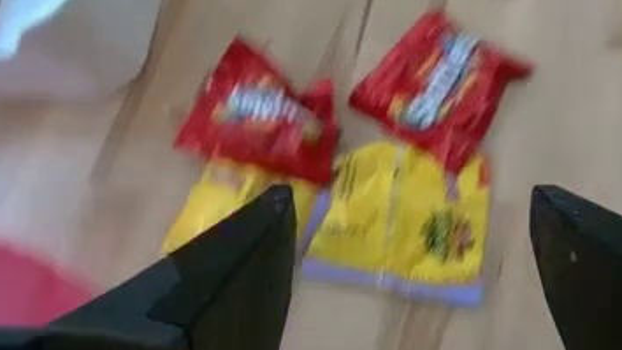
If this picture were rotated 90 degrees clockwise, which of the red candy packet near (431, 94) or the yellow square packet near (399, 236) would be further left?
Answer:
the yellow square packet
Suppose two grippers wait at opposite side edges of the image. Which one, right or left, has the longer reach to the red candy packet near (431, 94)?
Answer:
left
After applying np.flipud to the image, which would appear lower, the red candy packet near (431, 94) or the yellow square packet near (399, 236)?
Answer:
the red candy packet
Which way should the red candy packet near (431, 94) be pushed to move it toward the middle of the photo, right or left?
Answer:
left
